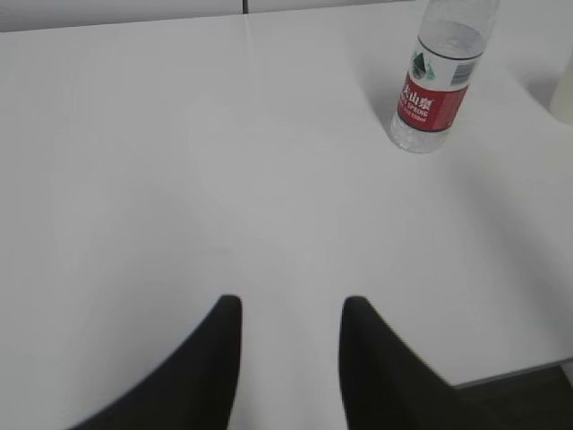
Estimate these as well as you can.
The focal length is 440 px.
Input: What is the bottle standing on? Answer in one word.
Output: Table
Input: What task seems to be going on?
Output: The gripper may be about to reach for the bottle, but it isn't holding anything yet.
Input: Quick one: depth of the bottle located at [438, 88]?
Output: Approximately 41.1 cm
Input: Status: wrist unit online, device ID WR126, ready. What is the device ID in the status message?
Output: The device ID is WR126.
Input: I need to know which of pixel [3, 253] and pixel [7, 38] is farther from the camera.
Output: Pixel [7, 38]
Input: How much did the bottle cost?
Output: Can't tell from the photo.
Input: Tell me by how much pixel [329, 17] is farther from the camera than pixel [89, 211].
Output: Approximately 24.2 cm
